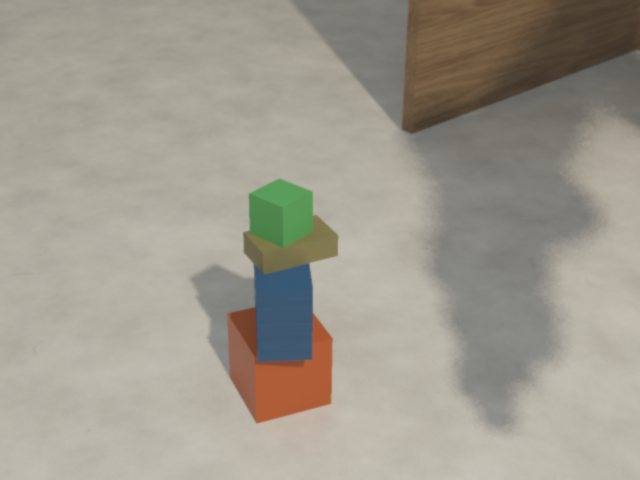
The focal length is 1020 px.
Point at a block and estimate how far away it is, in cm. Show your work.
Position in the image: (294, 251)
Opposite edges: (246, 254), (336, 233)
Size in pixels = sqrt((336 - 246)^2 + (254 - 233)^2) = 92 px
Actual size: about 5.3 cm
Distance from the camera = focal length * actual size / size in pixels = 1020 * 5.3 / 92 = 58.8 cm
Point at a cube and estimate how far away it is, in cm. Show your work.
Position in the image: (281, 212)
Opposite edges: (249, 213), (312, 213)
Size in pixels = 312 - 249 = 63 px
Actual size: about 3.6 cm
Distance from the camera = focal length * actual size / size in pixels = 1020 * 3.6 / 63 = 58.3 cm
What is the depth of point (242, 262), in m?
0.778
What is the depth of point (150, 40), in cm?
123.1
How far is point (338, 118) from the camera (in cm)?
102.6
